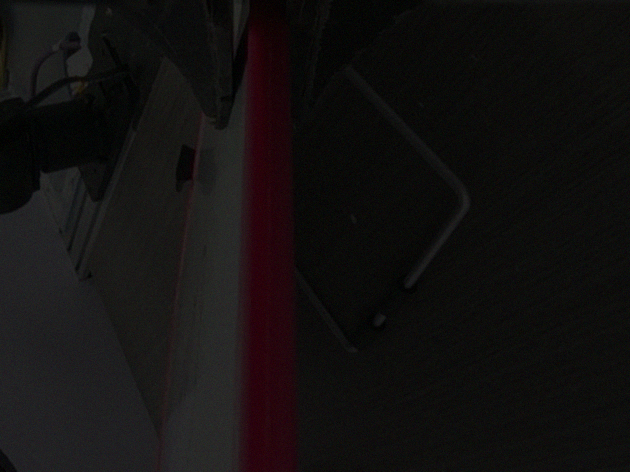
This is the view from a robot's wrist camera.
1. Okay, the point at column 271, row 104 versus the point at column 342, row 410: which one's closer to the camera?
the point at column 271, row 104
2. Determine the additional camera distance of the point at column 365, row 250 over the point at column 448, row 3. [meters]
0.088 meters
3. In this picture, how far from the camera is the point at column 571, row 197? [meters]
0.230 meters
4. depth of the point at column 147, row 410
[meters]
0.751 meters
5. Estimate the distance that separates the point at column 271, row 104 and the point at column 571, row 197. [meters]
0.175 meters
